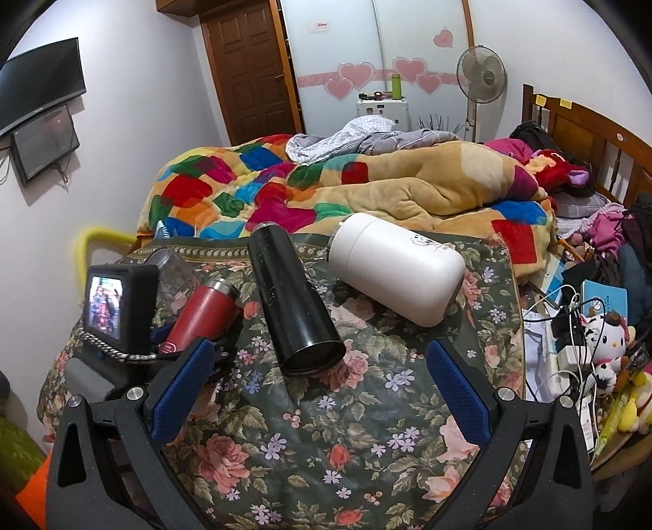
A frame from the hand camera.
How far from the camera would you say pixel (354,100) is? [millimetres]
Answer: about 1607 millimeters
Camera-to-pixel (444,462) range? [millimetres]
Answer: about 144 millimeters
Please give distance of pixel (444,462) from pixel (344,88). [millimetres]
Answer: about 2083 millimeters
I want to know how far pixel (342,132) is from the camera. [millimetres]
Answer: about 853 millimeters
Along the camera's optical axis, how much farther is pixel (344,88) than pixel (352,151)? [millimetres]
Answer: about 841 millimeters
